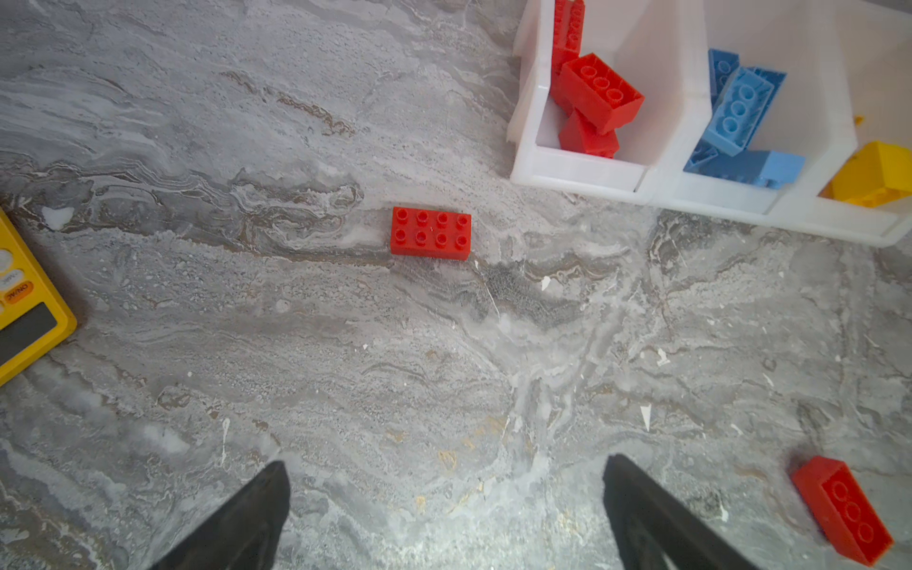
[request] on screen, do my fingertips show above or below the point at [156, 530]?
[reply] above
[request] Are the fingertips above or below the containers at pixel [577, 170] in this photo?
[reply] below
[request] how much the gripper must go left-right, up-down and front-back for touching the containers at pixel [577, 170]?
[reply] 10.9 cm to the right, 5.6 cm up, 20.9 cm forward
